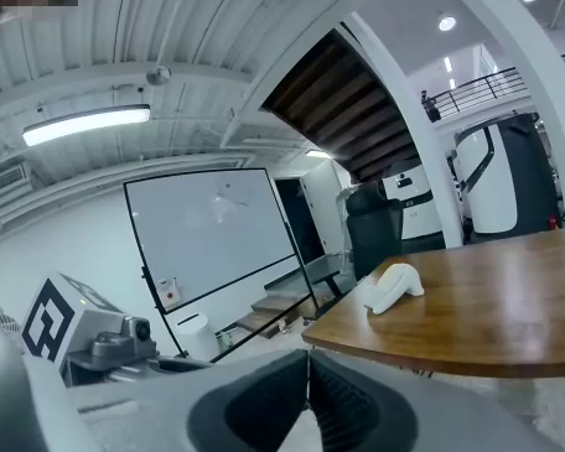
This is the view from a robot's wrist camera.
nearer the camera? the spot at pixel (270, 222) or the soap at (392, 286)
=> the soap at (392, 286)
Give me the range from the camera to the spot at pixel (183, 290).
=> around 1.07 metres
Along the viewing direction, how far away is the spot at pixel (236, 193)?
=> around 1.54 metres
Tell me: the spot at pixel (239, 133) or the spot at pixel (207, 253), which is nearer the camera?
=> the spot at pixel (207, 253)
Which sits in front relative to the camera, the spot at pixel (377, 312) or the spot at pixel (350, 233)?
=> the spot at pixel (377, 312)
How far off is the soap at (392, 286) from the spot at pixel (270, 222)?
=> around 1.33 metres
